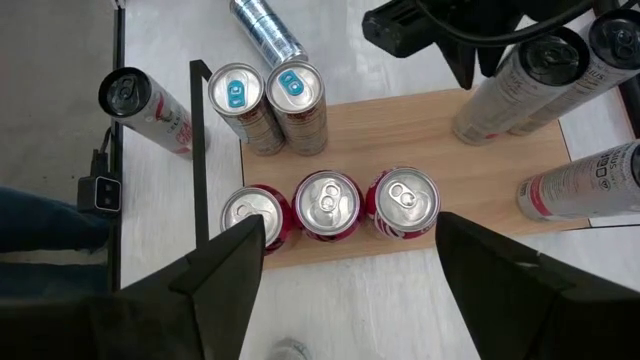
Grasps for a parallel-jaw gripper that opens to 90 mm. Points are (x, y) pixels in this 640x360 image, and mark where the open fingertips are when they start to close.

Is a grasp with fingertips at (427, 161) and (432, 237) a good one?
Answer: No

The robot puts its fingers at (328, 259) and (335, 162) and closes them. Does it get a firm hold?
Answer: Yes

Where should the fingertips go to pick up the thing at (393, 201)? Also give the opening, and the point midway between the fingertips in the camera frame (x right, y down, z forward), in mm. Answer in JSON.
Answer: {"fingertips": [[363, 173], [364, 241]], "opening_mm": 63, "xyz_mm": [42, 24, 296]}

